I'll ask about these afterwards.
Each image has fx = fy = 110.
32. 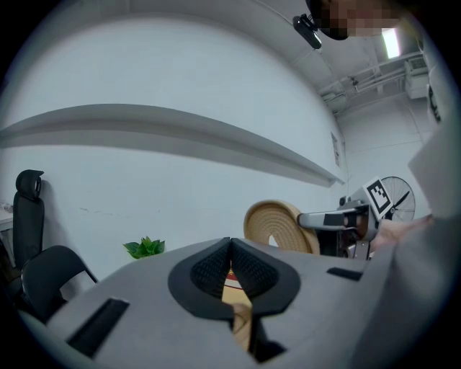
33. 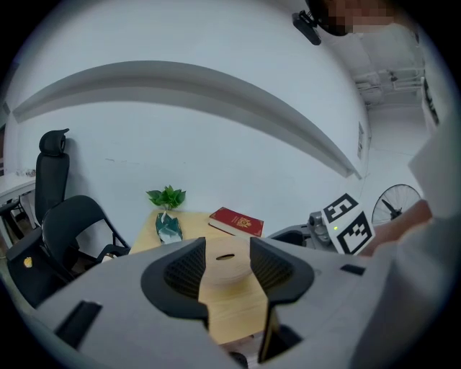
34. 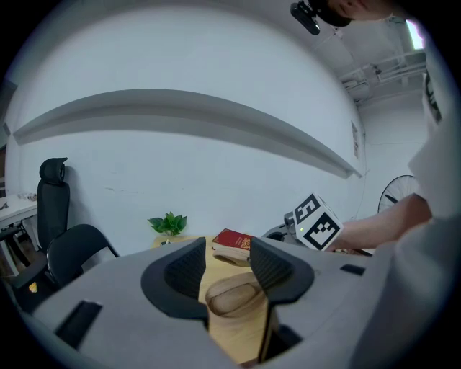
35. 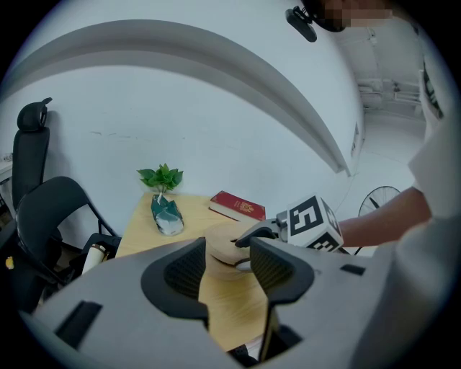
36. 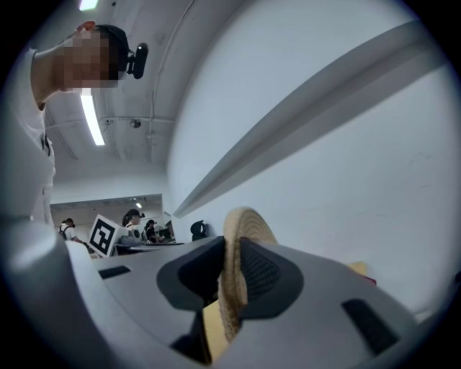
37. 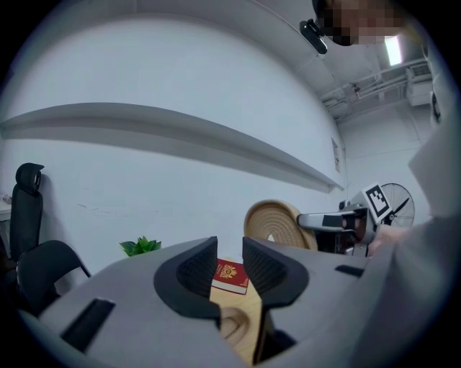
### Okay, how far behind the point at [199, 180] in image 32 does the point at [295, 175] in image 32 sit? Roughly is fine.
40 cm

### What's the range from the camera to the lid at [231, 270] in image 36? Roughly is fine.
10 cm

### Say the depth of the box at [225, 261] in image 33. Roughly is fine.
29 cm

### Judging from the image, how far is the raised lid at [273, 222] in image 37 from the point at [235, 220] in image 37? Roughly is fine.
51 cm

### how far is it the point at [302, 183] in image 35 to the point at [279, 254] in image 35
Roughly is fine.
120 cm

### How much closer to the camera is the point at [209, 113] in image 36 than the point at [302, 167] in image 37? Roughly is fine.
13 cm

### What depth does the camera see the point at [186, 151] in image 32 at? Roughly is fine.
57 cm

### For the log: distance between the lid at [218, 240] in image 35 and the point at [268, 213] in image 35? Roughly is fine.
80 cm

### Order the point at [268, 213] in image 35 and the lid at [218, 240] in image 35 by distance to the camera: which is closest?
The lid at [218, 240] in image 35

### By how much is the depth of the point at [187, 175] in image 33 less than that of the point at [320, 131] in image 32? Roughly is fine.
49 cm

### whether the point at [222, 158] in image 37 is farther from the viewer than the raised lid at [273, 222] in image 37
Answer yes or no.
Yes

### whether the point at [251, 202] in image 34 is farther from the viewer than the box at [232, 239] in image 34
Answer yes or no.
Yes

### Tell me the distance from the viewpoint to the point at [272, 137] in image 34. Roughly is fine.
74 cm

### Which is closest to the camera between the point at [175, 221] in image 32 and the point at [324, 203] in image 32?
The point at [175, 221] in image 32

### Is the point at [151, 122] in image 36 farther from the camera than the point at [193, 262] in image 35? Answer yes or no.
Yes

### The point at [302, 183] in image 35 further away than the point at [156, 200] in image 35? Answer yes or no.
Yes

